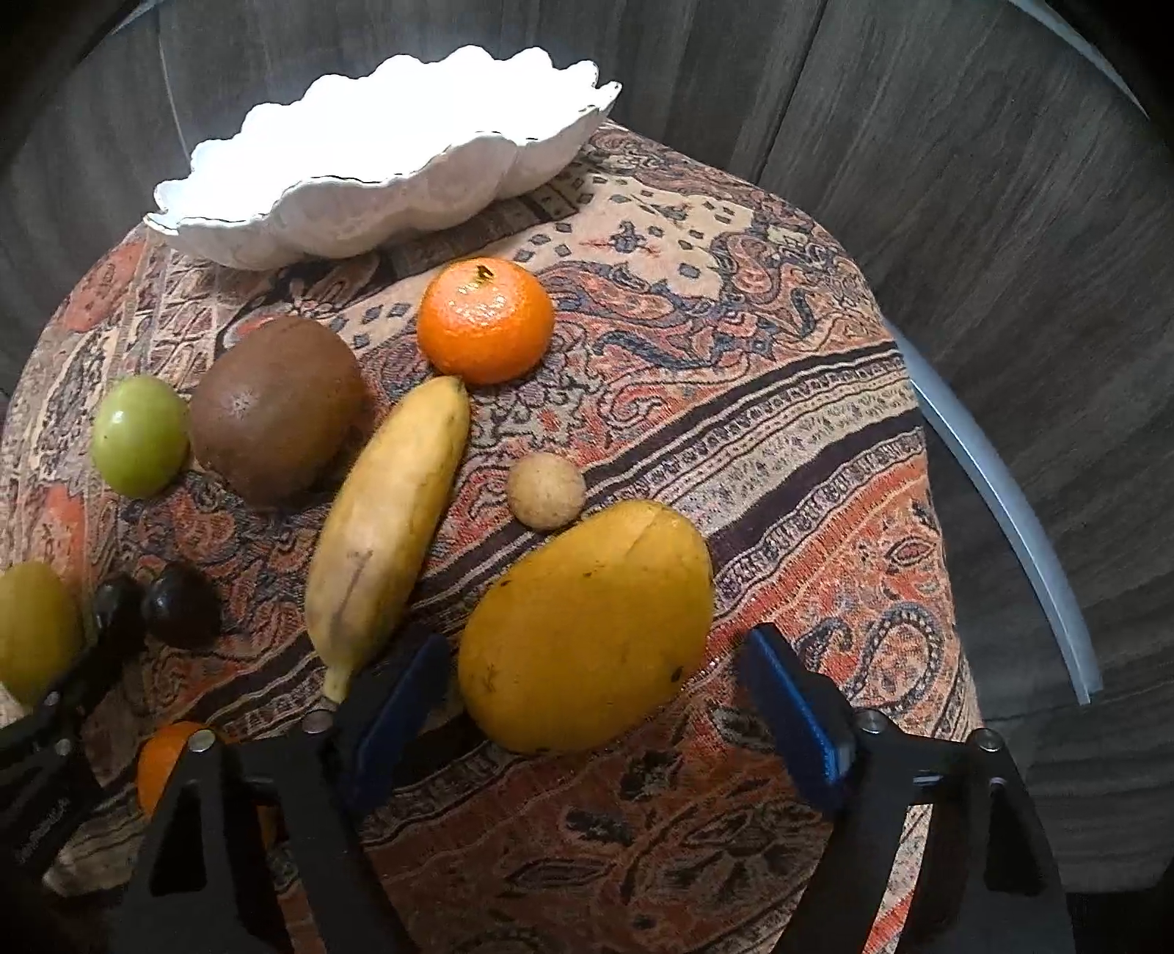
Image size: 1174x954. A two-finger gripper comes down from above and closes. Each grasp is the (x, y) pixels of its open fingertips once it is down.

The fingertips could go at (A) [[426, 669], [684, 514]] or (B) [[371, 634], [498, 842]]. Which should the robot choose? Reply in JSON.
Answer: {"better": "A", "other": "misses"}

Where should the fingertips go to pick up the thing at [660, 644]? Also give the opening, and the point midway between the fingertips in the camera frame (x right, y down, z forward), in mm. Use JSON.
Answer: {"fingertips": [[519, 528], [671, 744]], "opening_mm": 72, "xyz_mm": [0, 35, 115]}

